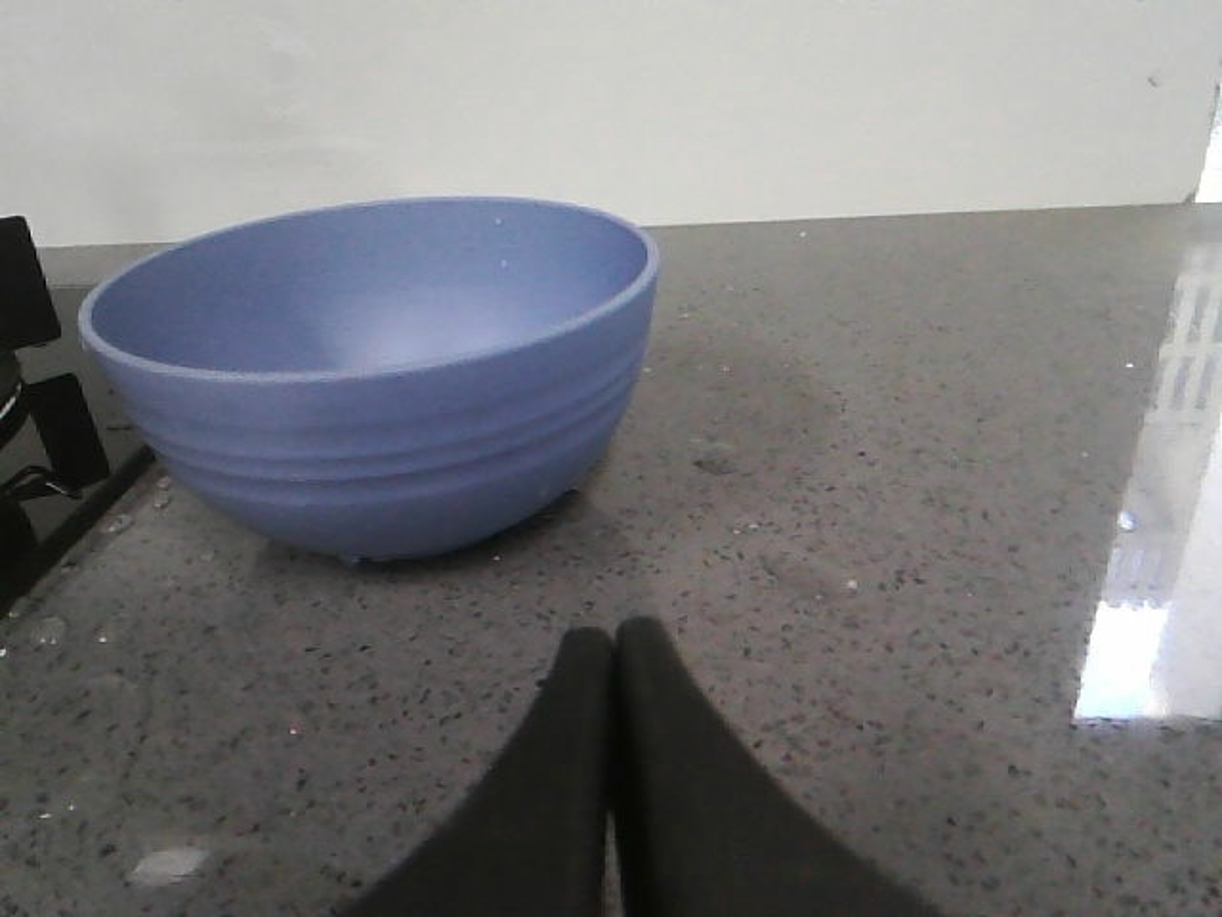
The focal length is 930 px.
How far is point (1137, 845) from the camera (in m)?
0.17
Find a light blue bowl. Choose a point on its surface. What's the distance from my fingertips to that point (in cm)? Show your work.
Where the fingertips would meet: pixel (624, 692), depth ≈ 11.7 cm
Light blue bowl: pixel (379, 381), depth ≈ 18.8 cm
Ahead = object depth - fingertip depth = 18.8 - 11.7 = 7.1 cm
Right of the fingertips ≈ -4.9 cm
Down from the fingertips ≈ -4.3 cm
Straight-line distance = sqrt(ahead^2 + right^2 + down^2) = sqrt(7.1^2 + (-4.9)^2 + (-4.3)^2) = 9.6 cm
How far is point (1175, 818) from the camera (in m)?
0.17
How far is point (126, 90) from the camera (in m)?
0.53
